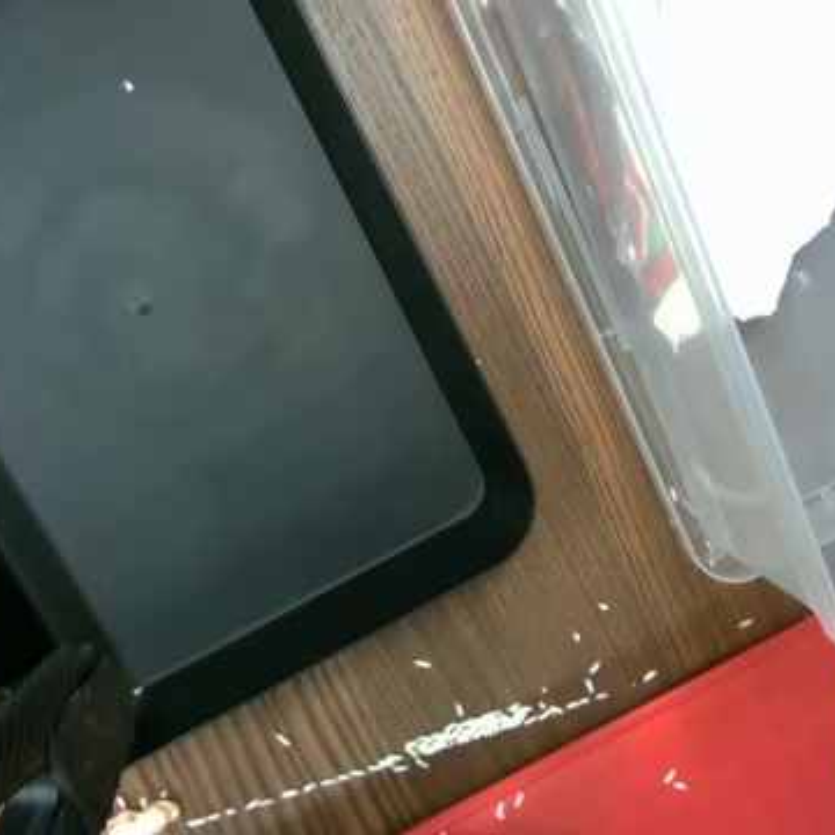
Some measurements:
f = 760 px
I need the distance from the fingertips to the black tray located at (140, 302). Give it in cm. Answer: 22.5cm
